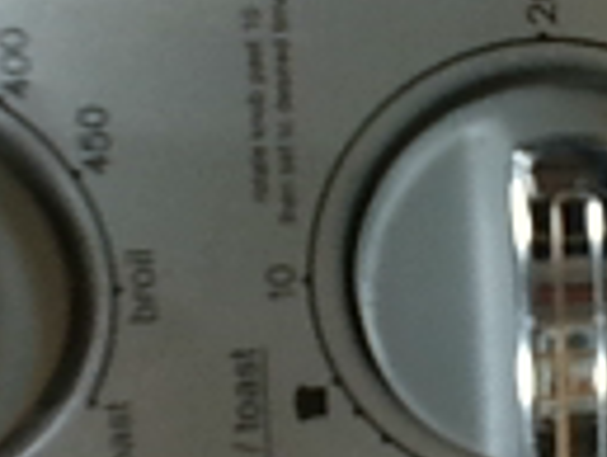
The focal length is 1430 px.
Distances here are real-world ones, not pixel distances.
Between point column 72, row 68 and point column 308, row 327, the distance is 3.2 centimeters.
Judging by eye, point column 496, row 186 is 12.1 centimeters from the camera.
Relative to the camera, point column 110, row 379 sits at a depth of 13.6 centimeters.
